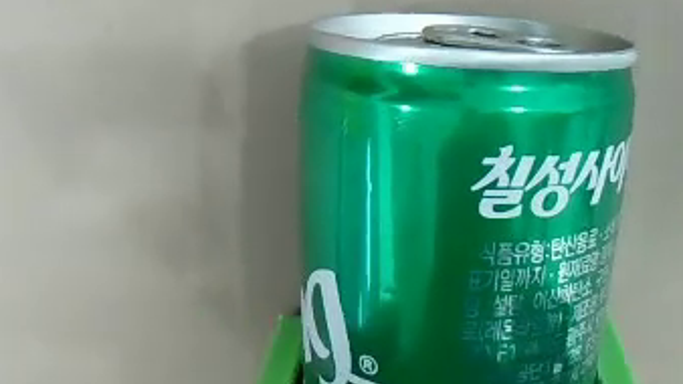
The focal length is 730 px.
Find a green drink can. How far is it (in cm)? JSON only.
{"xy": [467, 138], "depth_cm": 9.4}
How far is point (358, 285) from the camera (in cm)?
10.3
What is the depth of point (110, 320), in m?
0.144
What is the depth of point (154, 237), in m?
0.140
